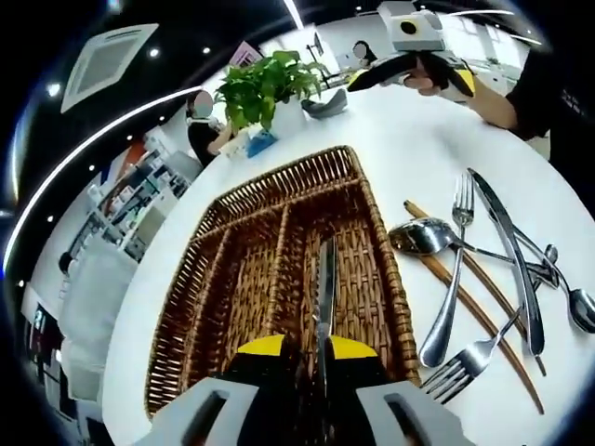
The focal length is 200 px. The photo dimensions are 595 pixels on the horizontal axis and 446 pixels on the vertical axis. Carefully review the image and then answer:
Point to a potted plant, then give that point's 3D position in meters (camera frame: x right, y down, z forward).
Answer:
[265,84], at (-0.121, -0.439, 0.408)

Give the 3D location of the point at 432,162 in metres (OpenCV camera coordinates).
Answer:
(0.173, -0.111, 0.219)

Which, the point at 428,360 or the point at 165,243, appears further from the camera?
the point at 165,243

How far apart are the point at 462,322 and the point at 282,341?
0.127m

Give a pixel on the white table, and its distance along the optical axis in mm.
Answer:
[418, 149], 251 mm

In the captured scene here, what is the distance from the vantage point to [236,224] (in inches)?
8.79

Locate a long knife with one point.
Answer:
[511,251]

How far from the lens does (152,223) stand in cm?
210.6

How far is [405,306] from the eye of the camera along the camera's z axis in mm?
90

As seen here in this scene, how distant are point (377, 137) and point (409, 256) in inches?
10.76

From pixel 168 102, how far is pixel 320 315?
5.833 meters

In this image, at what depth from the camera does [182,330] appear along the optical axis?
196 mm

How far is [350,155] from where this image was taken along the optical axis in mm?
209

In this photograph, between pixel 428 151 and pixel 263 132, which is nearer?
pixel 428 151

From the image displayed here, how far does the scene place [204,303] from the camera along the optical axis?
0.166 m

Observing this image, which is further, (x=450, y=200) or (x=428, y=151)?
(x=428, y=151)

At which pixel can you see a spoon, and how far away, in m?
(423,237), 0.150 m

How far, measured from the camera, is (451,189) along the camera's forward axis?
0.178 meters

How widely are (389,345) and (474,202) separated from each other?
0.569 feet

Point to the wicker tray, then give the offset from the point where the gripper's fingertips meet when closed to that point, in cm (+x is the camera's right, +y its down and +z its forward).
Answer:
(251,279), offset (-6.2, -0.8, 8.8)

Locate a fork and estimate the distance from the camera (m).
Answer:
[448,310], 0.109 m

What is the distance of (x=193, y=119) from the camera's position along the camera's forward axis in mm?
1014

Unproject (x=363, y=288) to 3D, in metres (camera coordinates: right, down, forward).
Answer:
(0.045, 0.039, 0.155)
